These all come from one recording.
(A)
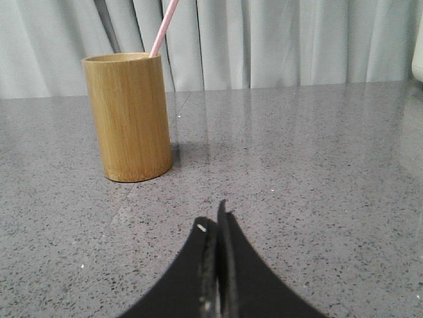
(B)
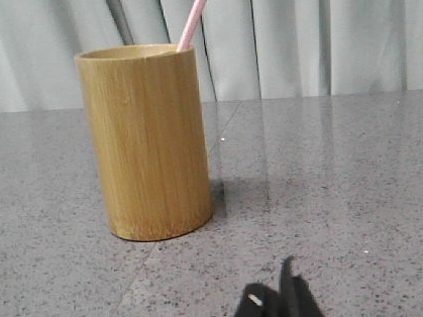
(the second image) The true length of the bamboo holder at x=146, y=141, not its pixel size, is 15.0cm.
